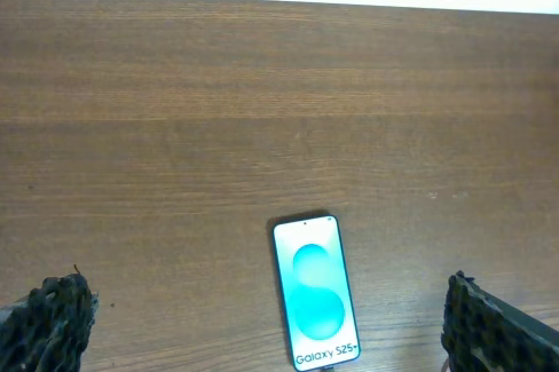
| the phone near column 309, row 251 distance along gripper axis | 25.7cm |
| the phone near column 309, row 251 horizontal side vs hand | right |
